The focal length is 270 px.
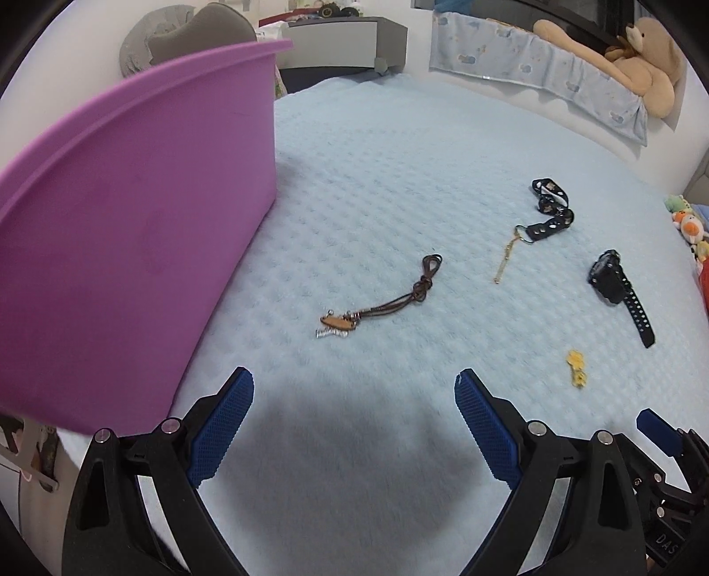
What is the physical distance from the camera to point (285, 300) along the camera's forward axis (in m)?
0.212

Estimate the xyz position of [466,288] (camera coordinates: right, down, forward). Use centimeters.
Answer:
(9.7, -0.7, 22.3)

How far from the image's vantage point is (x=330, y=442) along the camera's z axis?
151 millimetres

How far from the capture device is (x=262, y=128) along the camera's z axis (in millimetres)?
197

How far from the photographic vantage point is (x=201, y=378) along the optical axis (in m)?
0.171

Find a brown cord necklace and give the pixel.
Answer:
(381,304)

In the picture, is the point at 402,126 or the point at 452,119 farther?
the point at 452,119

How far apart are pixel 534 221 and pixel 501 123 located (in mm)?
483

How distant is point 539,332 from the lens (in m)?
0.197

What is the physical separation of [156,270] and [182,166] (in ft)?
0.192

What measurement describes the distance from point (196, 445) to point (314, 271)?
0.181 meters

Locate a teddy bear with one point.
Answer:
(637,58)

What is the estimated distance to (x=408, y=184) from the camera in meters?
0.315

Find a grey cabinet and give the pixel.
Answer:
(345,40)

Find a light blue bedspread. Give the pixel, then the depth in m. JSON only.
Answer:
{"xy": [376, 186], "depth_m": 0.309}

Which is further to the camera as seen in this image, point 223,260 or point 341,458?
point 223,260

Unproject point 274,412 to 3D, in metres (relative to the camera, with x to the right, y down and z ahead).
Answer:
(-0.052, 0.075, 0.161)

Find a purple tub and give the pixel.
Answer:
[120,230]

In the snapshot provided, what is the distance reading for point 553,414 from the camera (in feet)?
0.507

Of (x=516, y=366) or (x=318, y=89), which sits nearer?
(x=516, y=366)

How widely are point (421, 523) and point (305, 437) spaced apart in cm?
9.3

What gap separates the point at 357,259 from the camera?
23.9 cm
